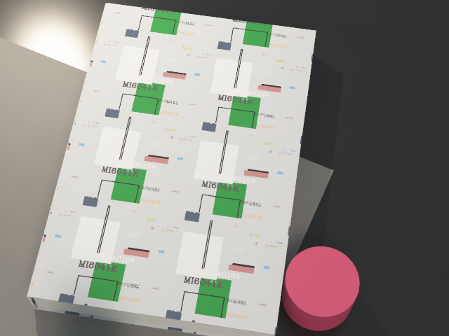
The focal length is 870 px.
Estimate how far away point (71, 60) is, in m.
0.70
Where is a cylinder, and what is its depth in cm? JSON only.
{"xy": [320, 288], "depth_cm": 58.5}
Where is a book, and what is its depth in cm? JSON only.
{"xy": [179, 175], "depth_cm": 62.5}
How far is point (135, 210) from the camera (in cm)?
61.3
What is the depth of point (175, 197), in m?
0.62
